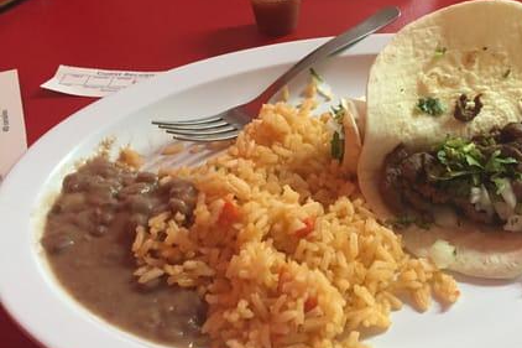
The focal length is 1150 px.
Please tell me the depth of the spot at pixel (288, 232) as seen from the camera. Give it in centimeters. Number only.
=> 54.6
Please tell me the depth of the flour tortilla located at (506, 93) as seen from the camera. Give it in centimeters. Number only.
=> 60.4
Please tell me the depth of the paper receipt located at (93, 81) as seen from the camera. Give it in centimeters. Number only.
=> 72.2
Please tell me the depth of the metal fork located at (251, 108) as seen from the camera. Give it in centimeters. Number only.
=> 65.6
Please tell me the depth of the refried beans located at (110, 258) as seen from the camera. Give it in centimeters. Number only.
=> 55.9
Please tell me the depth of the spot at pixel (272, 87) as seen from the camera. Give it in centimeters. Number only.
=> 66.4
